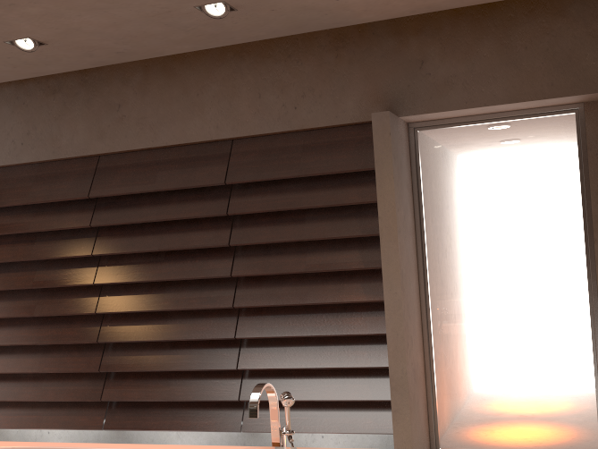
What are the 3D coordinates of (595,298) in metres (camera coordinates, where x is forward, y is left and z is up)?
(4.45, -1.67, -0.42)

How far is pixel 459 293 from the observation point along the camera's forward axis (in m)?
4.73

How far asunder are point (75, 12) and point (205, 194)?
4.81 ft

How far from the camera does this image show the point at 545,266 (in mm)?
4566

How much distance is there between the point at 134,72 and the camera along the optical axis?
5.17m

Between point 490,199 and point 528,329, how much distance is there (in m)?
0.79

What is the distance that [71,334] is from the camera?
17.2ft

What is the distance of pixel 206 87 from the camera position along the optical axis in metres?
4.99

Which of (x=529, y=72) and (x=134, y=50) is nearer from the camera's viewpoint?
(x=529, y=72)

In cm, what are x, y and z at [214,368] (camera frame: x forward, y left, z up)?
(487, 52, -89)

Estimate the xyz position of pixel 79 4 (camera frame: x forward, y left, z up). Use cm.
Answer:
(378, 104, 104)

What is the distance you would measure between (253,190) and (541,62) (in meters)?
1.82

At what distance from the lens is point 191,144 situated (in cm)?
511

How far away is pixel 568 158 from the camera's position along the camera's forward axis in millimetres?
4536

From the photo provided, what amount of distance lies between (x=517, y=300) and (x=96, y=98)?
2.97 meters

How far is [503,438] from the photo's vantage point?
182 inches

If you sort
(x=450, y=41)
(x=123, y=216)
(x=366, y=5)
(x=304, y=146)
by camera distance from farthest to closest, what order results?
(x=123, y=216) > (x=304, y=146) > (x=450, y=41) > (x=366, y=5)

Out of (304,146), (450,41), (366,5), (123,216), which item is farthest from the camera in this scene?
(123,216)

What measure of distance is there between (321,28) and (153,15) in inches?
37.7

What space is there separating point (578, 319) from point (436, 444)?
1.12 m

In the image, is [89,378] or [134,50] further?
[89,378]

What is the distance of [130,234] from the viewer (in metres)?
5.15
